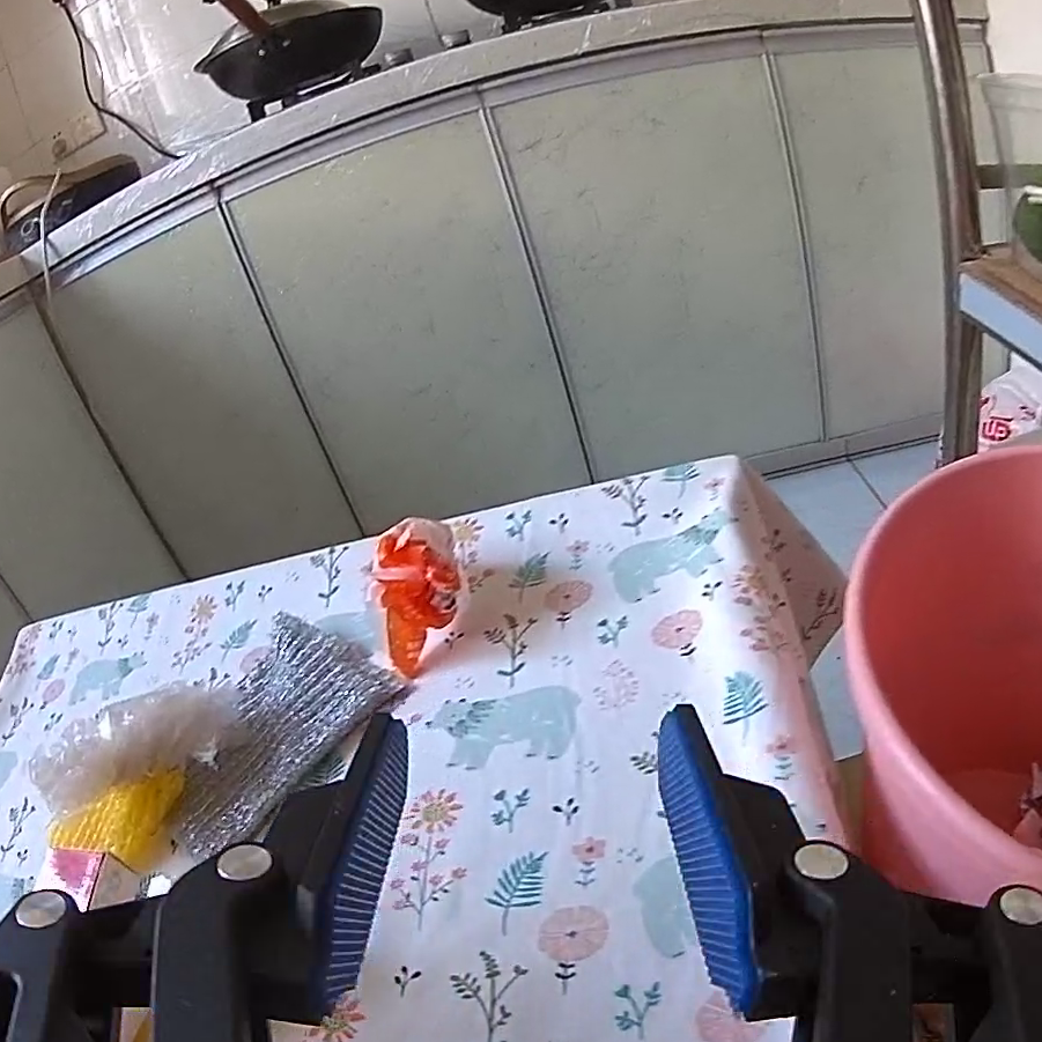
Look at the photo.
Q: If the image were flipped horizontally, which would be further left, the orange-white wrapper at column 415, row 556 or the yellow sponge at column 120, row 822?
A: The orange-white wrapper.
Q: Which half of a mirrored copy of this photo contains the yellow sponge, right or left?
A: Right.
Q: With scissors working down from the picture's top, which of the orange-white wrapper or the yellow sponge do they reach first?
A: The orange-white wrapper.
